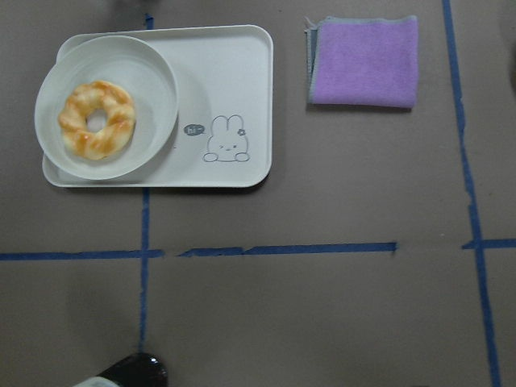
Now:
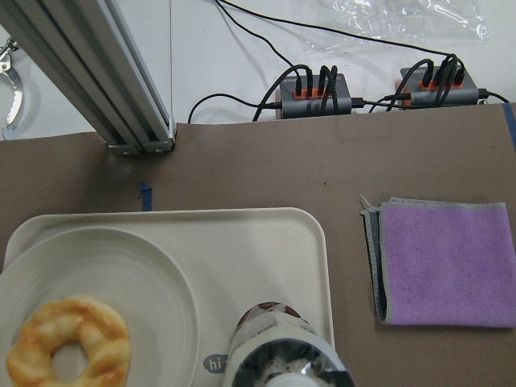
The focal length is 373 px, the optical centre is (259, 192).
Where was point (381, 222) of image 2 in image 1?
[318, 36]
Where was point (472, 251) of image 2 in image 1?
[384, 52]
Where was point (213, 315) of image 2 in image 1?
[191, 100]
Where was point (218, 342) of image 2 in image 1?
[194, 116]
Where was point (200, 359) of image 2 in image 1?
[181, 126]
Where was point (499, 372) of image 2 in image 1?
[394, 139]
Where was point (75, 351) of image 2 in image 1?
[101, 116]
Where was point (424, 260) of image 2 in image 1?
[345, 59]
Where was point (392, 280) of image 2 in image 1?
[318, 72]
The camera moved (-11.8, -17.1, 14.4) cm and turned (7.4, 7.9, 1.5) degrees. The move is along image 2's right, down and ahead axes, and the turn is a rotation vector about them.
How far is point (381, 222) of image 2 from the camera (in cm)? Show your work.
Same point in image 1: (318, 36)
Lens distortion: small
Without the rotation = (318, 36) rotated by (-7.4, -7.9, -1.5) degrees = (261, 91)
Parallax in y = 91 - 222 = -131 px
Pixels from centre = 91 - 192 = -101 px
Depth = (focal length × move down - pixels from centre × move ahead) / parallax = (373 × (-17.1) - (-101) × 14.4) / (-131) = (-6378.3 - (-1454.4)) / (-131) = -4923.9 / (-131) = 37.6 cm
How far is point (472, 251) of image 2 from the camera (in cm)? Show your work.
Same point in image 1: (384, 52)
Lens distortion: small
Without the rotation = (384, 52) rotated by (-7.4, -7.9, -1.5) degrees = (323, 106)
Parallax in x = 323 - 472 = -149 px
Pixels from centre = 323 - 259 = 64 px
Depth = (focal length × move right - pixels from centre × move ahead) / parallax = (373 × (-11.8) - 64 × 14.4) / (-149) = (-4401.4 - 921.6) / (-149) = -5323 / (-149) = 35.7 cm
